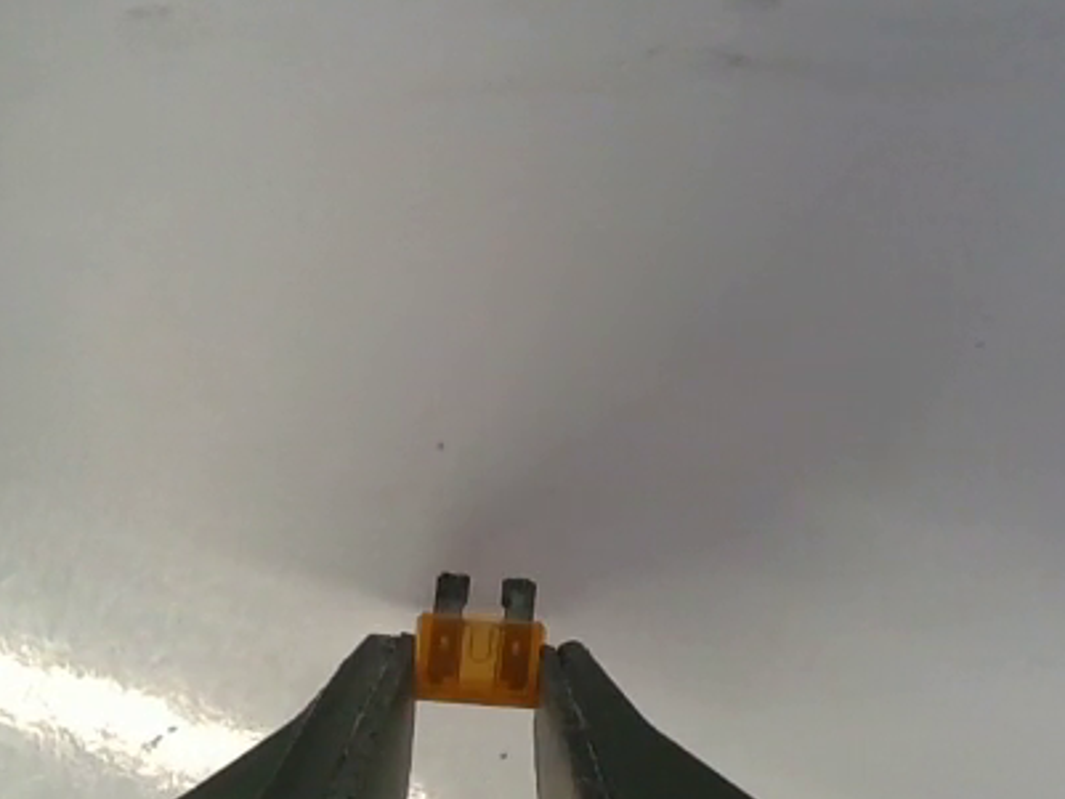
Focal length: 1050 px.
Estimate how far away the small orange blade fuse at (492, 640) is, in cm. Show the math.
Actual size ~ 1.7 cm
Opposite edges: (417, 635), (544, 644)
Size in pixels = sqrt((544 - 417)**2 + (644 - 635)**2) = 127 px
Distance = focal length * actual size / size in pixels = 1050 * 1.7 / 127 = 14.1 cm
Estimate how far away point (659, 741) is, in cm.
10.2
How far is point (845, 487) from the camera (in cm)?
16.0
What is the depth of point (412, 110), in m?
0.138
